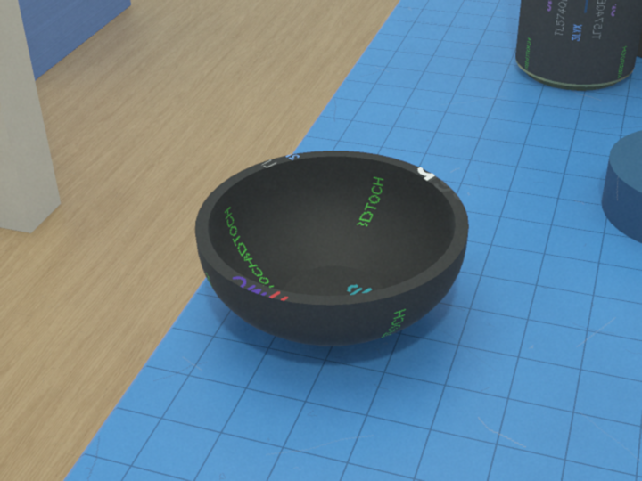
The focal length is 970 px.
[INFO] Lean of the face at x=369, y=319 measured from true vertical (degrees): 7
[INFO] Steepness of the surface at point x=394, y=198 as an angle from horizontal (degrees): 73
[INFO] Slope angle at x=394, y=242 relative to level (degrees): 39
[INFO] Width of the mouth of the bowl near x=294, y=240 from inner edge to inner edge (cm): 7
